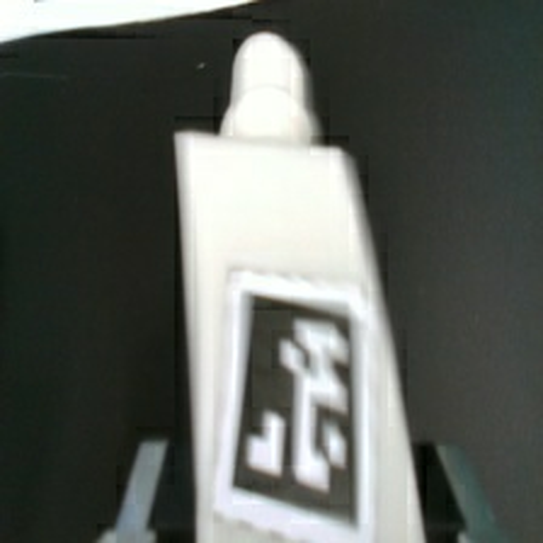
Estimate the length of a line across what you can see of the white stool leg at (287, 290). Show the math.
Physical size ≈ 3.6 cm
Edges: (185, 296), (378, 286)
Size in pixels = √((378 − 185)² + (296 − 286)²) = 193 px
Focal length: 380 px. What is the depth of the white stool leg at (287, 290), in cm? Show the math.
Distance = focal length × physical size ÷ size in pixels = 380 × 3.6 ÷ 193 = 7.1 cm
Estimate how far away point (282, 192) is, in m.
0.077
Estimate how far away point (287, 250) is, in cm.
7.2
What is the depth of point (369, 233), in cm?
11.4
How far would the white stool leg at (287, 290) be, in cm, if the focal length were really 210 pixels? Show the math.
Distance = focal length × physical size ÷ size in pixels = 210 × 3.6 ÷ 193 = 3.9 cm
